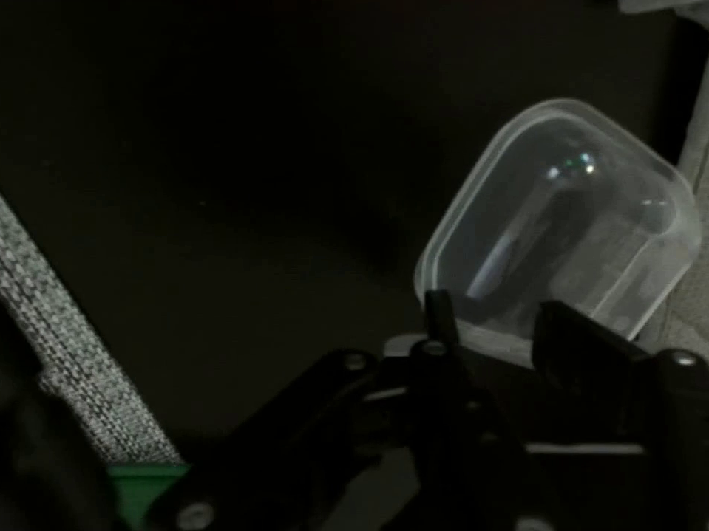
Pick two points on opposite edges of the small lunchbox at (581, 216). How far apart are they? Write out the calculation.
Actual size: about 8.1 cm
Edge pixels: (504, 333), (634, 137)
Apparent size = sqrt((634 - 504)^2 + (333 - 137)^2) = 235 px
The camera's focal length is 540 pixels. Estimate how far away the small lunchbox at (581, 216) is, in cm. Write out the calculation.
Distance = focal length * actual size / apparent size = 540 * 8.1 / 235 = 18.6 cm
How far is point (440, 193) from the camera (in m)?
0.17
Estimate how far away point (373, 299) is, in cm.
18.6
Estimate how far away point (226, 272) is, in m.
0.16
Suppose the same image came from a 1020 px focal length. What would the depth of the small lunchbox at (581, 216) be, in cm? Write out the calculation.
Distance = focal length * actual size / apparent size = 1020 * 8.1 / 235 = 35.2 cm
